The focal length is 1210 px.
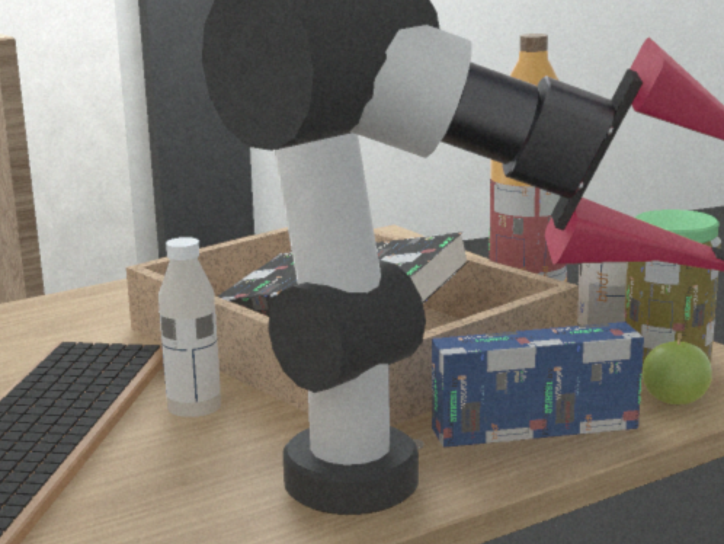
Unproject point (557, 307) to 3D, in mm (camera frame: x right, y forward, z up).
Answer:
(198, 1242, -36)

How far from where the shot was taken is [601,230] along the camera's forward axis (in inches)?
26.26

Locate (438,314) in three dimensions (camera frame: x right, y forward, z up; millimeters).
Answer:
(87, 1396, -49)

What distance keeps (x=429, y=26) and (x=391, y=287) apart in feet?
1.149

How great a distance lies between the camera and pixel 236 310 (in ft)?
3.960

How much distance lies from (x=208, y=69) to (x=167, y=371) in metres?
0.556

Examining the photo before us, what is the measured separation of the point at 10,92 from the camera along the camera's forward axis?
89.77 inches

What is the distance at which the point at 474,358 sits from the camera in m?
1.051

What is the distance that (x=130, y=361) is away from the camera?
4.084 feet

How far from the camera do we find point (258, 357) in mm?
1191

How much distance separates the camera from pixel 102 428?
1.091 m

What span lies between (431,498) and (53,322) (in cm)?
61.2

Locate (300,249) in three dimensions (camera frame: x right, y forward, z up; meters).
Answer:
(-0.048, 0.933, 0.017)

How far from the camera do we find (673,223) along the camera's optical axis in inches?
46.97

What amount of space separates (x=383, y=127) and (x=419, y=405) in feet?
1.801

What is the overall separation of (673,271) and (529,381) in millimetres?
210

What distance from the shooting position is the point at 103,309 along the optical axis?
145.0 centimetres
